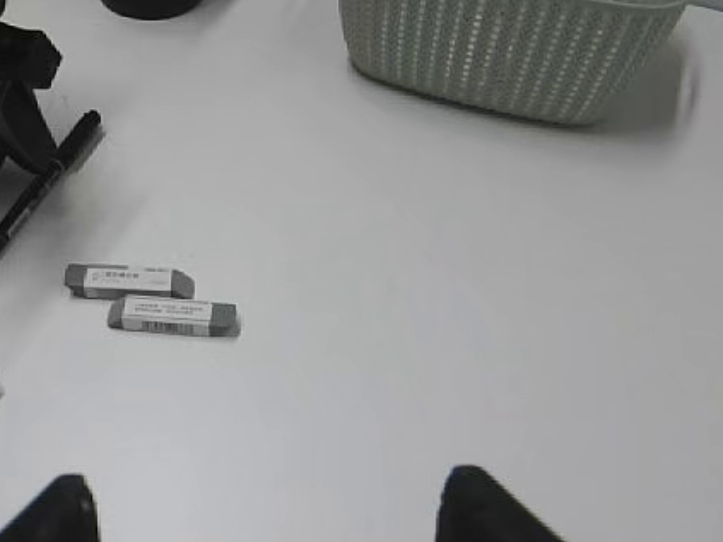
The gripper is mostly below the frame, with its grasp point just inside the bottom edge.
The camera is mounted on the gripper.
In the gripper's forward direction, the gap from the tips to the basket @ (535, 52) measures 40.0 cm.
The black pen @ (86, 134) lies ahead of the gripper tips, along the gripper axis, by 39.6 cm.
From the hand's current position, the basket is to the right.
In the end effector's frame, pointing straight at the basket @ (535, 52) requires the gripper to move up.
